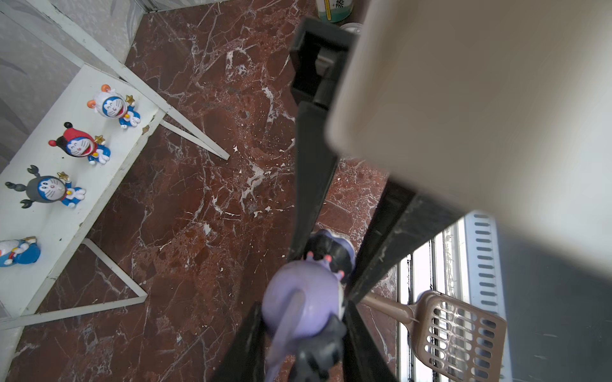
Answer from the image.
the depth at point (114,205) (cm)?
46.6
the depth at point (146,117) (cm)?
28.1
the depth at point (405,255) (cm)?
8.8
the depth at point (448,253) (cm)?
31.1
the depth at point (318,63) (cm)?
8.6
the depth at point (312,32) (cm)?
8.2
